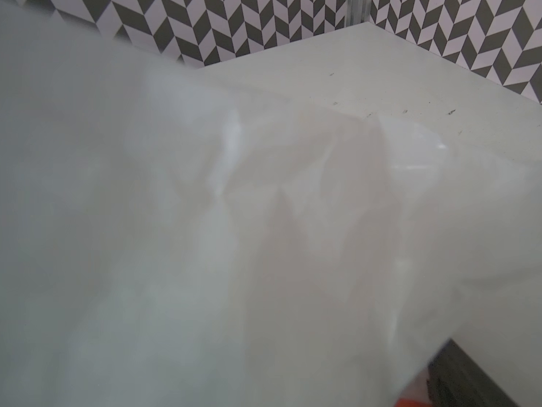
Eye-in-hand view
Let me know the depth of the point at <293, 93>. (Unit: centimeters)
28.7 centimeters or so.
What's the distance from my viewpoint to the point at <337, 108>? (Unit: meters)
About 0.259 meters from the camera.
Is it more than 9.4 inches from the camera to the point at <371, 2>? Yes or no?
Yes.
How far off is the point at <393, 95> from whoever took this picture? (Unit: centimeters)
It's 26.9 centimeters away.
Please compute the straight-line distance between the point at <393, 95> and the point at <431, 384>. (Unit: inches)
My estimate is 11.1 inches.
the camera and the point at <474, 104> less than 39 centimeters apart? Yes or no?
Yes.
